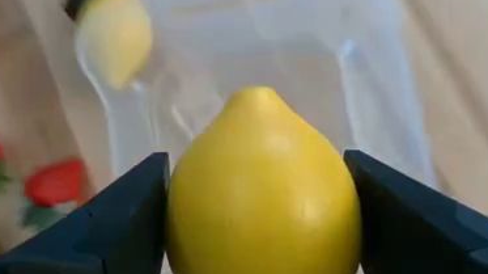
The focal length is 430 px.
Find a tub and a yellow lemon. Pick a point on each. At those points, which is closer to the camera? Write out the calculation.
Tub: pixel (369, 85), depth ≈ 25.5 cm
Yellow lemon: pixel (262, 205), depth ≈ 7.7 cm
Compare the depths: 7.7 < 25.5
Closer: yellow lemon
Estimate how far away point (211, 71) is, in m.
0.265
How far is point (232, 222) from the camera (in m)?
0.077
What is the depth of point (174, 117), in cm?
26.3
